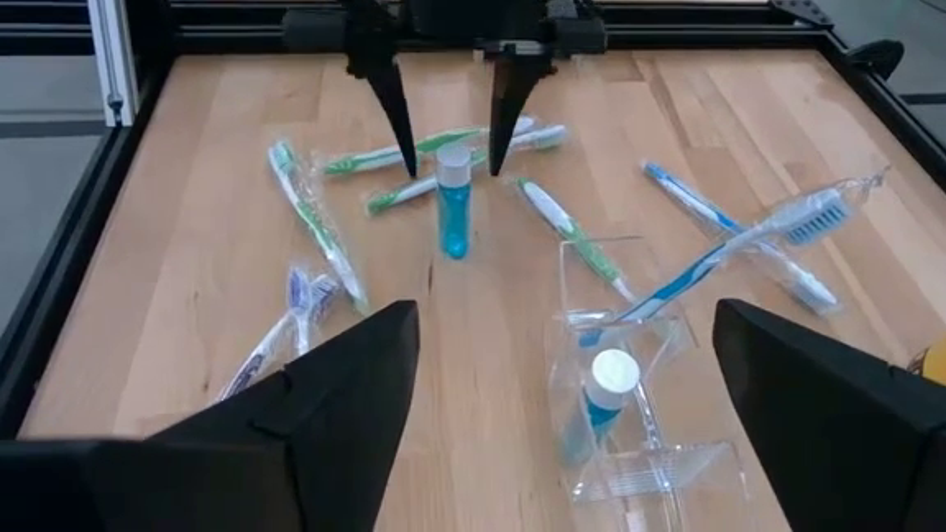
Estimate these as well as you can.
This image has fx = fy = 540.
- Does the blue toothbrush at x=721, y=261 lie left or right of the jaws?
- Right
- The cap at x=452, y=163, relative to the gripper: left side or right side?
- Left
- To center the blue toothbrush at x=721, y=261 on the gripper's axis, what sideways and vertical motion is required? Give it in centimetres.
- Right 8.7 cm, down 5.0 cm
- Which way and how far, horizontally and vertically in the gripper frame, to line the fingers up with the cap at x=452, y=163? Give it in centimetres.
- Left 5.5 cm, down 2.1 cm
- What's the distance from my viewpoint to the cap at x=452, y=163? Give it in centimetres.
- 33.5 cm
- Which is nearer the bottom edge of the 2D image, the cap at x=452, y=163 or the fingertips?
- The fingertips
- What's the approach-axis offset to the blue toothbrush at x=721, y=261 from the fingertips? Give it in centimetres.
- 14.5 cm
